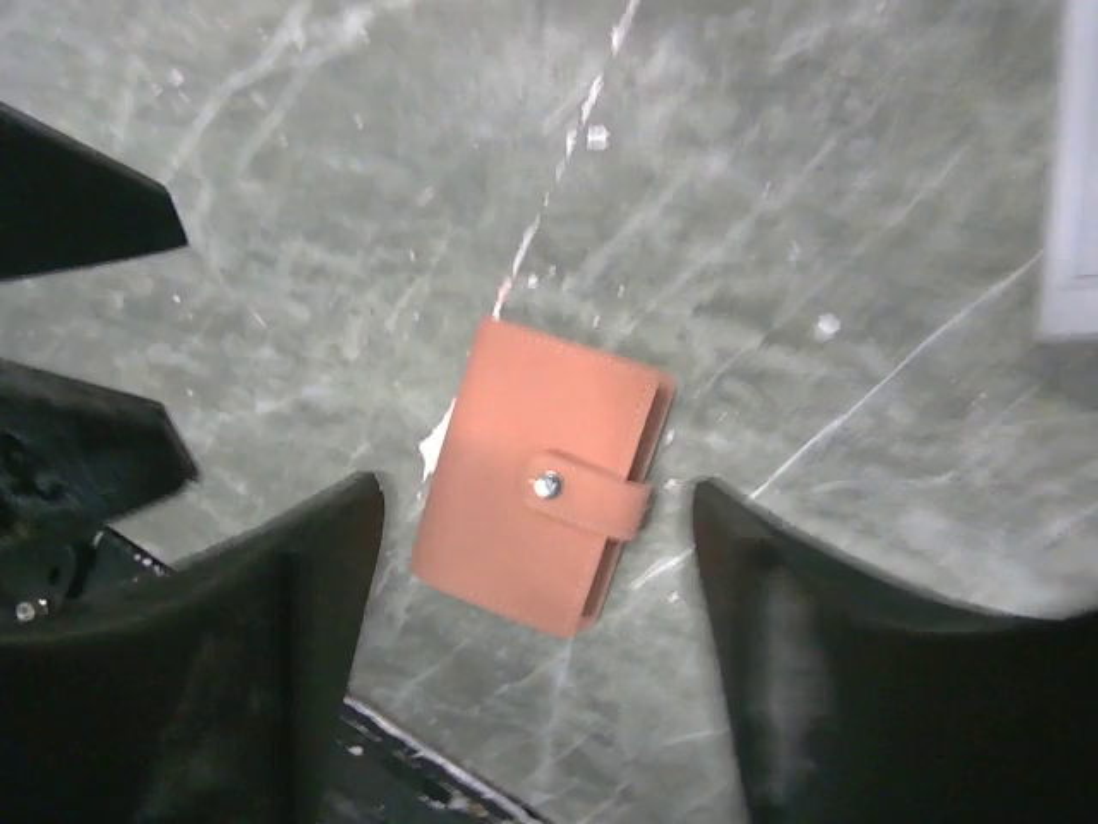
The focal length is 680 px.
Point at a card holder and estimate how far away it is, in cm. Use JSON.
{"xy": [539, 490], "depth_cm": 24.5}
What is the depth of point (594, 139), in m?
0.260
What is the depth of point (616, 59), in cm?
25.7
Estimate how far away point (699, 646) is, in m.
0.254
